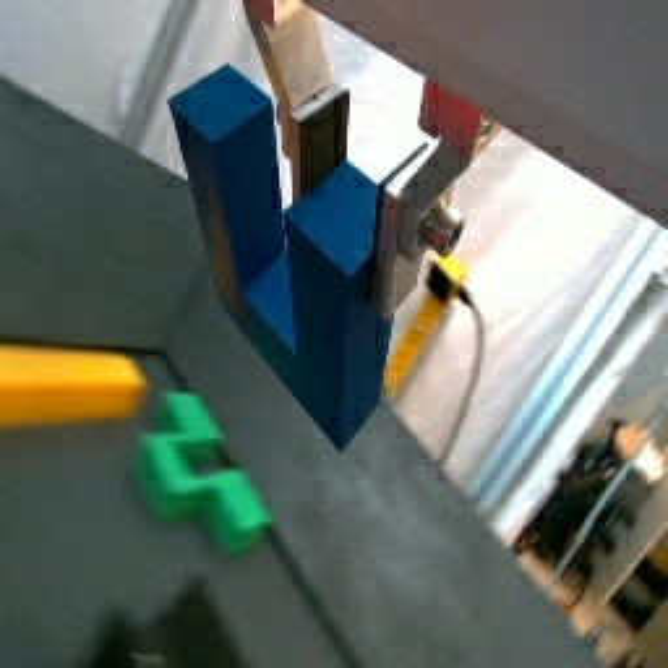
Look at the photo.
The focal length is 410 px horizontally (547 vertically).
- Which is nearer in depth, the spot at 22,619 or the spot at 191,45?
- Closer: the spot at 22,619
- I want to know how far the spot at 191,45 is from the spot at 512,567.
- The distance is about 97cm.
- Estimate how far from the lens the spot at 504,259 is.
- Depth: 59cm.
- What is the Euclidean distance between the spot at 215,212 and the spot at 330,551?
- My estimate is 38cm.
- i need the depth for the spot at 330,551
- Somewhere near 47cm.
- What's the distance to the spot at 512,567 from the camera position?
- About 47cm from the camera.
